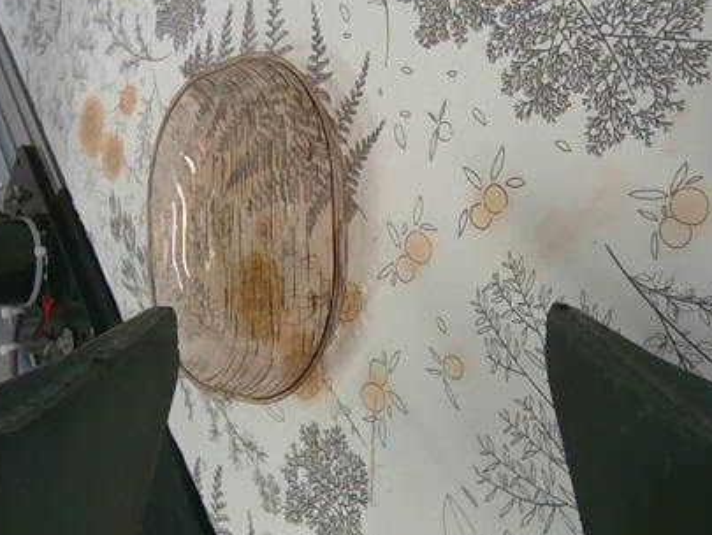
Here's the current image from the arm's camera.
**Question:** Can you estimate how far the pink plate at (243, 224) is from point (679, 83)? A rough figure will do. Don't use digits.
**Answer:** Twenty centimetres

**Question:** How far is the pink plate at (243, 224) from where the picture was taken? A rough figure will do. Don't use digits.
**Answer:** Thirty-two centimetres

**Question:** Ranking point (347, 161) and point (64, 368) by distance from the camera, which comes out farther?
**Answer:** Point (347, 161)

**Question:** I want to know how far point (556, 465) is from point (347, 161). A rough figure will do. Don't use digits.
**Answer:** Thirteen centimetres

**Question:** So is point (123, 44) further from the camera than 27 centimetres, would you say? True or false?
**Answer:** True

